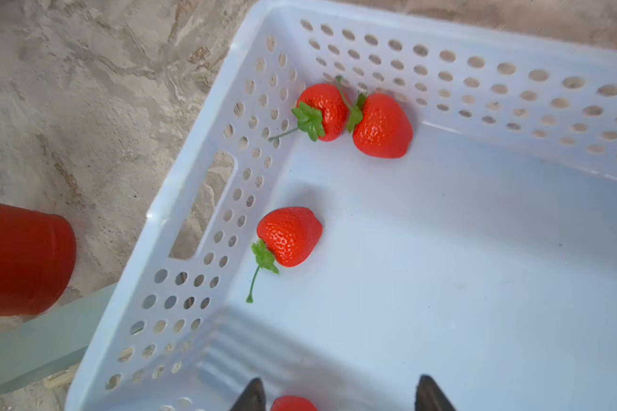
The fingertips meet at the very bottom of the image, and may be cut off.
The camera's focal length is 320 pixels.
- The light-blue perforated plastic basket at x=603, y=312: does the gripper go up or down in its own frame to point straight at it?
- down
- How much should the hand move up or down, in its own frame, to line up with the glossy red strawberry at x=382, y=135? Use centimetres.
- 3.8 cm up
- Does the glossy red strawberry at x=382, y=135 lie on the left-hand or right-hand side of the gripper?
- right
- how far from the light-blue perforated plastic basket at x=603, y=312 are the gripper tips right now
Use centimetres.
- 17.3 cm
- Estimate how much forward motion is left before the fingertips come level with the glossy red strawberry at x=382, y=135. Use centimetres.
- 15.1 cm
